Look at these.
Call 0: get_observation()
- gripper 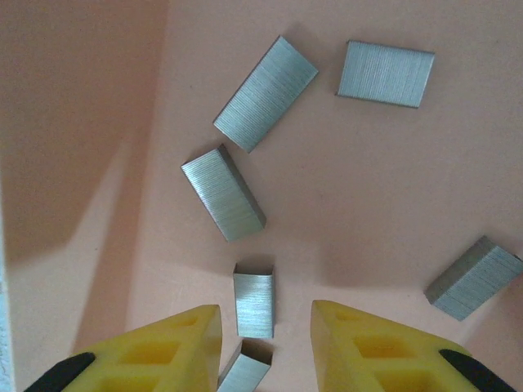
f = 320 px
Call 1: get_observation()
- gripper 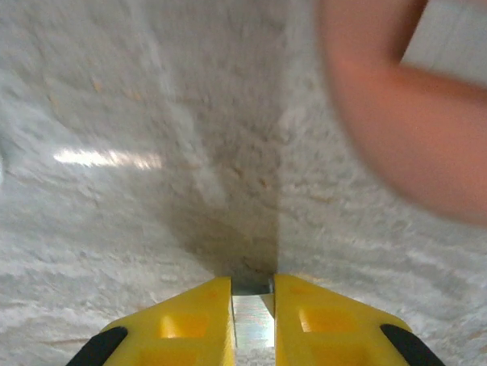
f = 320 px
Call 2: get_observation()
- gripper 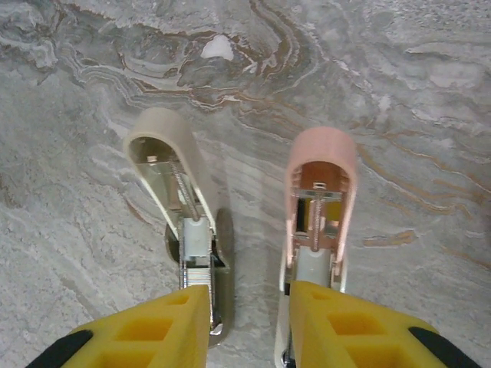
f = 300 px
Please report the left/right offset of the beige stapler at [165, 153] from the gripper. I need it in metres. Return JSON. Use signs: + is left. {"left_m": 0.031}
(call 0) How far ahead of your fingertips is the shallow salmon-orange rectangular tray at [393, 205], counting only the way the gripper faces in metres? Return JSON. {"value_m": 0.012}
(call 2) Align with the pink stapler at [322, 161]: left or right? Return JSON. {"value": "right"}
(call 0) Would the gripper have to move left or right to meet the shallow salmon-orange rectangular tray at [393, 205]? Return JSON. {"value": "right"}
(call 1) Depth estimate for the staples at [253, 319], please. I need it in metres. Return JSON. {"value_m": 0.100}
